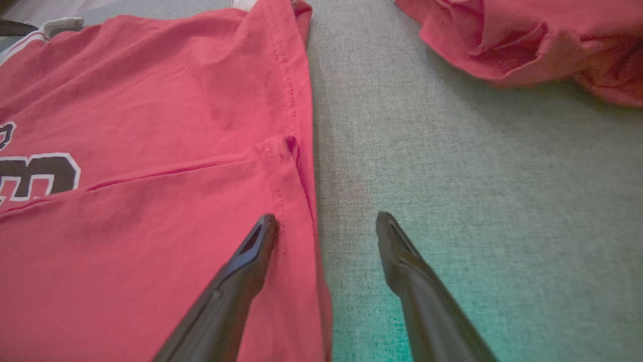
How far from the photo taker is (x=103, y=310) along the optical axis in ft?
0.345

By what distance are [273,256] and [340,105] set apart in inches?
3.54

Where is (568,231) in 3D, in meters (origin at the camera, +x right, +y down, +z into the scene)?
(0.106, 0.013, 0.102)

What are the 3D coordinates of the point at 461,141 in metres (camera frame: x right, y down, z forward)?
(0.070, -0.030, 0.123)

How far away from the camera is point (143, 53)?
6.60 inches

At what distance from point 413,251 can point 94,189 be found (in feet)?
0.511

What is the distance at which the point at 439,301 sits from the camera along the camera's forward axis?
6.6 cm

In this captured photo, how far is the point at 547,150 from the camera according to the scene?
0.117 m

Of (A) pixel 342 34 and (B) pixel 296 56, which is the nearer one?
(B) pixel 296 56

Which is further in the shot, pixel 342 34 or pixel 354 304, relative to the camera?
pixel 342 34

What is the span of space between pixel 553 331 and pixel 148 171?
0.633 ft

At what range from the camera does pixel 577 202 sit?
10.7 centimetres

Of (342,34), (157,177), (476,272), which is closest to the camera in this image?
(476,272)

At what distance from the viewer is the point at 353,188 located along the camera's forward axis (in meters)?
0.118

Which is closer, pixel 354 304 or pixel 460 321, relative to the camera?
pixel 460 321

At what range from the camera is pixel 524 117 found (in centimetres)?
12.5

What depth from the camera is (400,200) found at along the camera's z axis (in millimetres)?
114

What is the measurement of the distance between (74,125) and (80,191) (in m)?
0.063

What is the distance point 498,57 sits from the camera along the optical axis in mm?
111

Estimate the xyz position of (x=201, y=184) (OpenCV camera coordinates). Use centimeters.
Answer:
(-5.9, -0.8, 12.1)

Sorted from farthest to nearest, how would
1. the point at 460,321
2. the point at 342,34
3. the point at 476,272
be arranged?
the point at 342,34
the point at 476,272
the point at 460,321

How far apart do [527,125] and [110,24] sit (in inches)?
11.34

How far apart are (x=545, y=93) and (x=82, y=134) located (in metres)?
0.273
